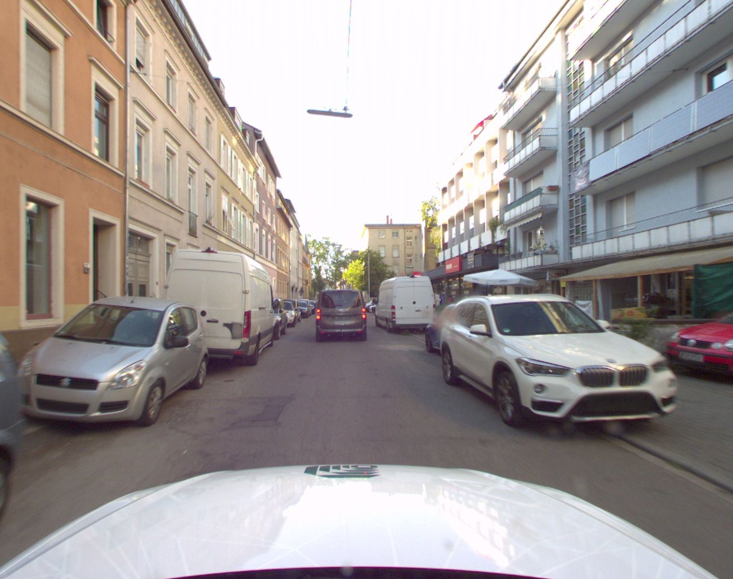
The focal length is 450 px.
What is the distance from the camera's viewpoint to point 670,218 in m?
15.0

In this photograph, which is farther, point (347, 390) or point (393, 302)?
point (393, 302)

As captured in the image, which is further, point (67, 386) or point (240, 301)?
point (240, 301)

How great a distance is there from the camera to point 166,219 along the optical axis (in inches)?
619

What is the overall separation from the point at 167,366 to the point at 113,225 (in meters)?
7.82

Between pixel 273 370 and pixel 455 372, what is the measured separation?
13.7 ft

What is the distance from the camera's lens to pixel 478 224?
52.6 metres

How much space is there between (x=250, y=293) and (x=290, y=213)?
162 ft

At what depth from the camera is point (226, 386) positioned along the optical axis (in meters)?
8.03

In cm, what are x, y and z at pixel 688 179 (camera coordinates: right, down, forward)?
(962, -327, 1428)

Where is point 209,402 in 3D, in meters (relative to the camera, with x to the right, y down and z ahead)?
(-2.46, 1.73, 6.75)

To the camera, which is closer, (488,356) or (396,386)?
(488,356)

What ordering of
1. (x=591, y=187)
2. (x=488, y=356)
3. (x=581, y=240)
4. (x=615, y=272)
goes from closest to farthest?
(x=488, y=356) < (x=615, y=272) < (x=591, y=187) < (x=581, y=240)

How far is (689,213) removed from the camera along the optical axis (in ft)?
46.8

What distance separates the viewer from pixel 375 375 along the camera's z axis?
910 cm

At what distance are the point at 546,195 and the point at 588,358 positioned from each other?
728 inches

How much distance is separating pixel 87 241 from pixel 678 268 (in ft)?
45.5

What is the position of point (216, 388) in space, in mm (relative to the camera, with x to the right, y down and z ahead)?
(-2776, 1785, 7954)

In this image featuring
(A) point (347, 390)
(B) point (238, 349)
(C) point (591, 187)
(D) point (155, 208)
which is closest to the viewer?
(A) point (347, 390)

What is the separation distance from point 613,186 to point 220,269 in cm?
1555

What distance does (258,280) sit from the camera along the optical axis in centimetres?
1114

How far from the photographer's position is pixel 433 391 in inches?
301

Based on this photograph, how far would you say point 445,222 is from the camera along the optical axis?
67.0 m
